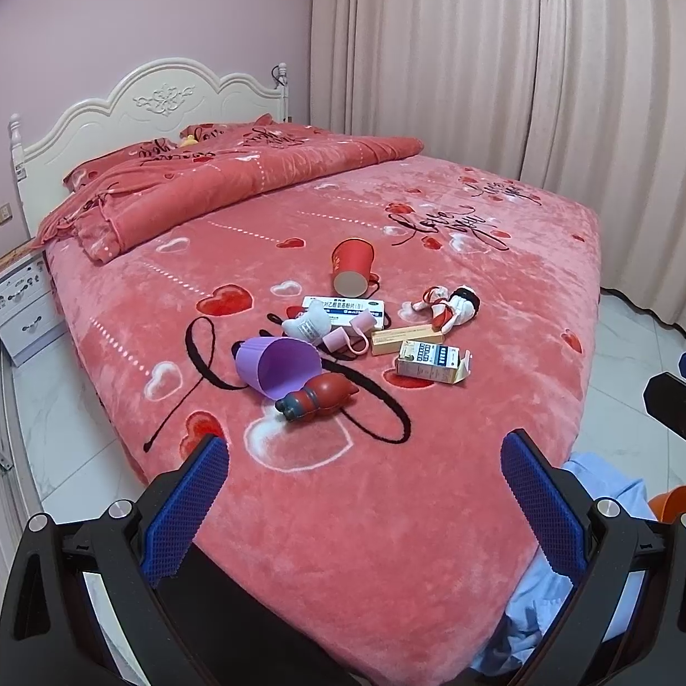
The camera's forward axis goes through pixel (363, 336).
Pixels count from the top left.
**Question:** If the camera's axes are x right, y down, z forward, what are the coordinates of the dark red bottle-shaped toy relative to the camera, in centimetres?
**Answer:** [-4.3, 5.0, 32.8]

